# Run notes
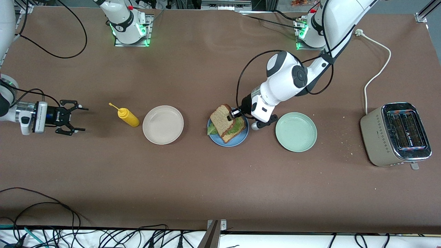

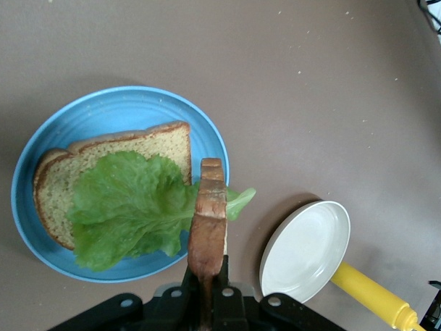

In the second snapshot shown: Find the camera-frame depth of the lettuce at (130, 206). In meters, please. The distance from the camera to the lettuce at (130, 206) is 0.257m.
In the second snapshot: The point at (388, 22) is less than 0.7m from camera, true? yes
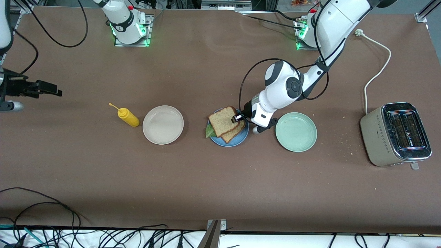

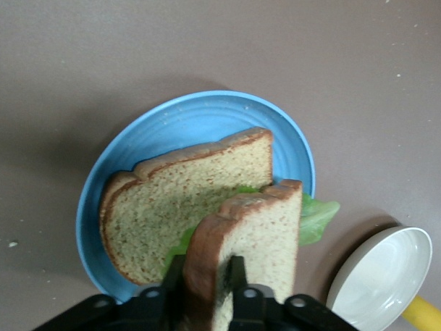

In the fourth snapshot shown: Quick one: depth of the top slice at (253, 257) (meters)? The picture puts the top slice at (253, 257) at a depth of 0.164m.
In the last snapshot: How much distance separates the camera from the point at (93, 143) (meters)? Seen from the camera, the point at (93, 143) lies at a depth of 0.195m.
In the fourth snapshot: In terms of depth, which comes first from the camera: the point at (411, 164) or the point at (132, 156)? Comparing the point at (411, 164) and the point at (132, 156), the smaller distance from the camera belongs to the point at (132, 156).
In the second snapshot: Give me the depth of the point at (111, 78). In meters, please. The z-distance from the camera to the point at (111, 78) is 0.253m.
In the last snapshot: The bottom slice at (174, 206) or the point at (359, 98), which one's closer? Looking at the point at (359, 98) and the bottom slice at (174, 206), what sits nearer the lens is the bottom slice at (174, 206).
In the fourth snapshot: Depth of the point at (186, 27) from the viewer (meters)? The distance between the lens and the point at (186, 27) is 0.192m.
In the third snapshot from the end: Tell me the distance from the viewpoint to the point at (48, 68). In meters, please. Measured from the camera, the point at (48, 68) is 0.227m away.
